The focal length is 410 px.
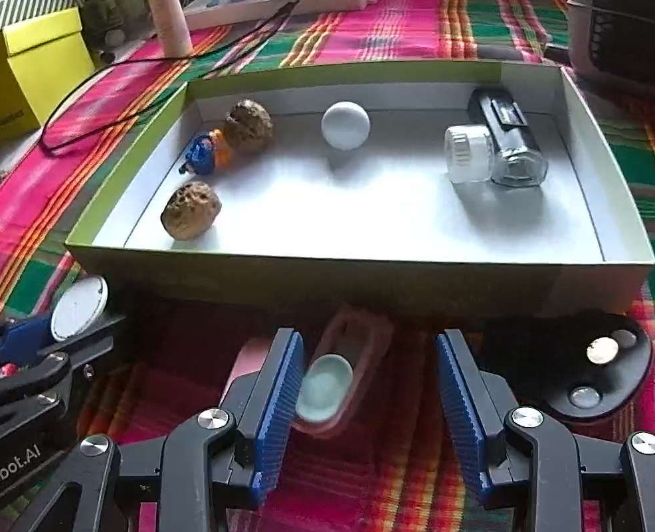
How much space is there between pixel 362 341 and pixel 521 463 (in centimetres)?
6.9

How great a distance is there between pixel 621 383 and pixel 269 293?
0.127 meters

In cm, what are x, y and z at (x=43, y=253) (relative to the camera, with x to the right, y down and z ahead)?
(-18.8, -0.5, 22.3)

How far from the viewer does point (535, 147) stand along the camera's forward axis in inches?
6.65

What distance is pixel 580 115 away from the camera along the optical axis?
0.167m

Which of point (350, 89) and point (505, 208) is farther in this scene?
point (350, 89)

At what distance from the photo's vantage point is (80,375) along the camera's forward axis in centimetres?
12.1

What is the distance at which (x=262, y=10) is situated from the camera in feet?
1.321

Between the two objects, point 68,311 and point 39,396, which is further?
point 68,311

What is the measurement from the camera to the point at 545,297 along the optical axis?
0.127 metres

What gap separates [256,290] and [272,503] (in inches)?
3.07

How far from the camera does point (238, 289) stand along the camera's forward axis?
156 millimetres

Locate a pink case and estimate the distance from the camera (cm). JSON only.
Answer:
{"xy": [345, 377], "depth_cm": 12.2}

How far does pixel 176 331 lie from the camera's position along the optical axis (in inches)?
6.67

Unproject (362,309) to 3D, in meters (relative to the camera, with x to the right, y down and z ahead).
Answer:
(0.012, 0.015, 0.140)

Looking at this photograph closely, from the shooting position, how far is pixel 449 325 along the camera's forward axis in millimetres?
148

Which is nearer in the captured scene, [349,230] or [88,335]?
[88,335]

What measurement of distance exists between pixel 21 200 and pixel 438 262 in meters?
0.335
